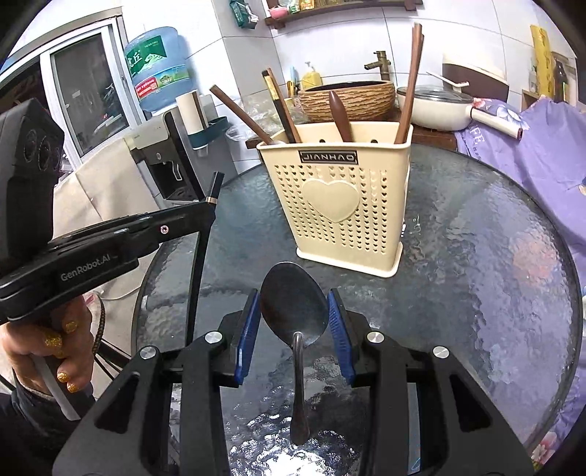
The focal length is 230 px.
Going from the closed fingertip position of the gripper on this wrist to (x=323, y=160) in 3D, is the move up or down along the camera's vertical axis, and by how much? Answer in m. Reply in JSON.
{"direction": "up", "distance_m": 0.101}

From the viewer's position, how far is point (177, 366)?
0.06 metres

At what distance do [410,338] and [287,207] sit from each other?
0.626 feet

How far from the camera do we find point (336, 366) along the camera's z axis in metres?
0.18

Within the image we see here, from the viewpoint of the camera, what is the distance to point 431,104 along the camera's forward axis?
0.49 m

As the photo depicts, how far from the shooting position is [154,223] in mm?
108

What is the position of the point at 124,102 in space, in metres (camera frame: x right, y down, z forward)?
(-0.841, -0.670, 0.739)

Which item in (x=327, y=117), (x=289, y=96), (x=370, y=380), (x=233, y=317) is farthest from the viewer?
(x=289, y=96)

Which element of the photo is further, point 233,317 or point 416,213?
point 416,213

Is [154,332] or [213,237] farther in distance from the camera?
[213,237]

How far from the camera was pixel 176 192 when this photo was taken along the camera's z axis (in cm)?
101.2

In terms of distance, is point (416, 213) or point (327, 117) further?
point (327, 117)

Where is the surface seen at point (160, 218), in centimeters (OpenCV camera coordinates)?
(-7.6, -1.1, 11.4)

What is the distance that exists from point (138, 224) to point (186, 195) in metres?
0.96

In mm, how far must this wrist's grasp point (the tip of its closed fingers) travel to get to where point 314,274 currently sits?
147

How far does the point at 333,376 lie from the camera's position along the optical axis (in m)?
0.18

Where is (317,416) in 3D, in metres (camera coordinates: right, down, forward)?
(0.021, 0.156, 0.149)

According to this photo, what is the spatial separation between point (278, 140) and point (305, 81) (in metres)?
0.98

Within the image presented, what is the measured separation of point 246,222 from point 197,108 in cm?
60.2

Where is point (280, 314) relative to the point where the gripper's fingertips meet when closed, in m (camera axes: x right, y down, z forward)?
(-0.008, 0.005, -0.015)

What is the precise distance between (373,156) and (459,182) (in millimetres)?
329

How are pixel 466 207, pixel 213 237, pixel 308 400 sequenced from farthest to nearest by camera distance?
pixel 213 237 > pixel 466 207 > pixel 308 400

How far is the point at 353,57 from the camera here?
31.64 inches

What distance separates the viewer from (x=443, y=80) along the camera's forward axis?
18.99 inches

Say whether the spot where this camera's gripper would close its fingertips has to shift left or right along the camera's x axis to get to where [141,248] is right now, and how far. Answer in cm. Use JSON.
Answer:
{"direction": "left", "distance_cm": 7.3}

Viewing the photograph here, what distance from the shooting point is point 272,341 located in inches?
8.61

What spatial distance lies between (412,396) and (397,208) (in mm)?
170
